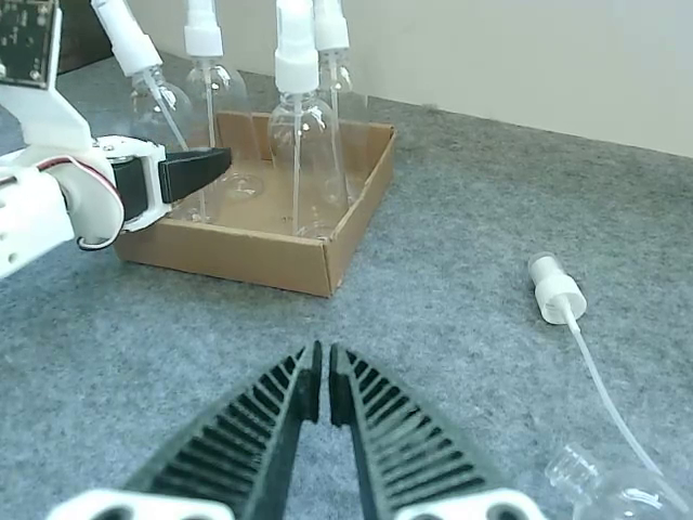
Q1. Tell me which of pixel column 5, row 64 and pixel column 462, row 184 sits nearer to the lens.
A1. Pixel column 5, row 64.

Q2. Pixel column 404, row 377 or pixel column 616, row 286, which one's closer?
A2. Pixel column 404, row 377.

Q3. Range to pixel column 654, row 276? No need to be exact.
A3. 0.29 m.

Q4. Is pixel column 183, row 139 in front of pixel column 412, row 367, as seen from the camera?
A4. No.

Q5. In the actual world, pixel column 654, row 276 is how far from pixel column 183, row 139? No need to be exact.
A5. 0.30 m.

